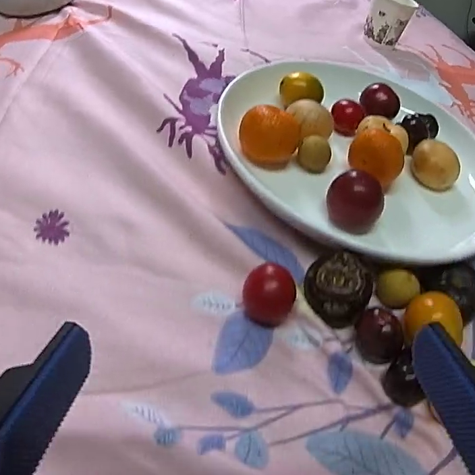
After a vertical flip (top swapped with bottom), which half of the image would the part of the white oval plate at pixel column 424, row 226 be in, left or right?
Right
If the camera were level and pointing due north, would the white oval plate at pixel column 424, row 226 be toward the east or west?
East
In which direction, right or left, would the dark cherry at pixel column 379, row 332 travel across the frame if it were taken away from the middle?
Right
If the dark cherry at pixel column 379, row 332 slid into the red tomato at pixel column 267, row 287, which way would the red tomato at pixel column 267, row 287 get knocked from the camera's view, right or left?
Left
